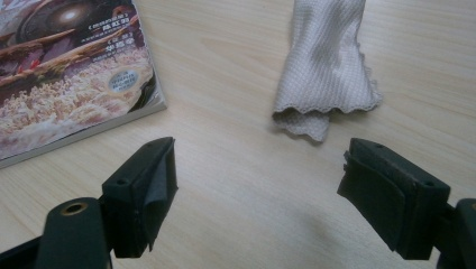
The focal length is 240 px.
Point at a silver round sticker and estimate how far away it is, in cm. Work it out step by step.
Pixel: (125, 79)
Opposite edges: (110, 87), (137, 74)
Apparent size = √((137 - 110)² + (87 - 74)²) = 30 px
Physical size ≈ 2.3 cm
Distance from the camera = focal length · physical size / apparent size = 240 · 2.3 / 30 = 18.4 cm
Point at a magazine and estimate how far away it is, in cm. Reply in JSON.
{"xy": [80, 85], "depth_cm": 18.9}
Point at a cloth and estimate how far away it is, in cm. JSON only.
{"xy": [326, 84], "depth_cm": 17.3}
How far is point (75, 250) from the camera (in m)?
0.049
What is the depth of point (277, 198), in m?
0.138
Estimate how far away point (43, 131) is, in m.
0.169
